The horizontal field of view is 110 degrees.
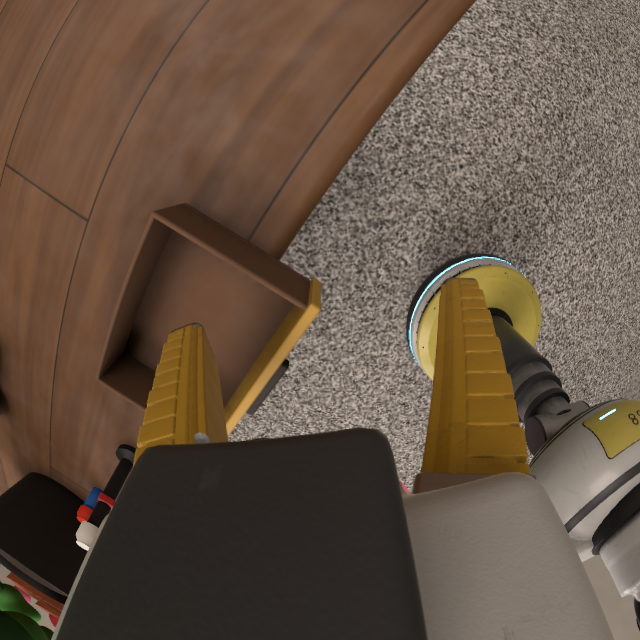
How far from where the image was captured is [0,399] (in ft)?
1.098

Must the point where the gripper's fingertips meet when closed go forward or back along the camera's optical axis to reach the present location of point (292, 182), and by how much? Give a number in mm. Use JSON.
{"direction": "forward", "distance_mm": 59}

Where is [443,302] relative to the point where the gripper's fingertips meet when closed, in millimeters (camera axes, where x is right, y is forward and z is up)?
(51, -34, 10)

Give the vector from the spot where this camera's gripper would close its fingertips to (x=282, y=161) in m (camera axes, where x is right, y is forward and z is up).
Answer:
(-0.029, 0.053, 0.117)

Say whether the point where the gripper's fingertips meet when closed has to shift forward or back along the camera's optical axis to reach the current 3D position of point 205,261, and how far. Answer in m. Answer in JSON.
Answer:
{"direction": "forward", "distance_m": 0.078}

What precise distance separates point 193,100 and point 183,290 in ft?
0.502

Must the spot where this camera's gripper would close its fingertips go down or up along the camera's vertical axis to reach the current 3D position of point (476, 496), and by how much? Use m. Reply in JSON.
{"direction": "down", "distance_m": 0.025}

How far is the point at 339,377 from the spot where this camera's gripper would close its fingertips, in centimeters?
118.4

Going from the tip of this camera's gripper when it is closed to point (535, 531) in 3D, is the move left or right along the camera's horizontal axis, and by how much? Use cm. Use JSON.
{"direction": "right", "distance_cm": 2.9}

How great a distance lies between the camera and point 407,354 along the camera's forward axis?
128.2 cm

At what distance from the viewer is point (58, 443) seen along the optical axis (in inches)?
14.23

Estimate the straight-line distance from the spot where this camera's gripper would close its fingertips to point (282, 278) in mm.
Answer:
67

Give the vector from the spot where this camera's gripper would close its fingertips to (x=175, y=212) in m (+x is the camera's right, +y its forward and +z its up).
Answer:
(-0.100, 0.034, 0.075)

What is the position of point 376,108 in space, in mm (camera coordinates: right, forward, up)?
(41, 205, 153)

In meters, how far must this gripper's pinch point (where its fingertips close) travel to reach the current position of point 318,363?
1.143

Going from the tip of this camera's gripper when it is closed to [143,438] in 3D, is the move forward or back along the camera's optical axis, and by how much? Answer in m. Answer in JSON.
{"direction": "back", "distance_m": 0.085}

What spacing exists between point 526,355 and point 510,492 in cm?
79.5

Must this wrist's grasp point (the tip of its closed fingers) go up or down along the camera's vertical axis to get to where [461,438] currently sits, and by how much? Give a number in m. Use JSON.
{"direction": "down", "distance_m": 0.024}

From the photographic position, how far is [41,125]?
0.193 m

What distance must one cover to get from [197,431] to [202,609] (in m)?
0.077
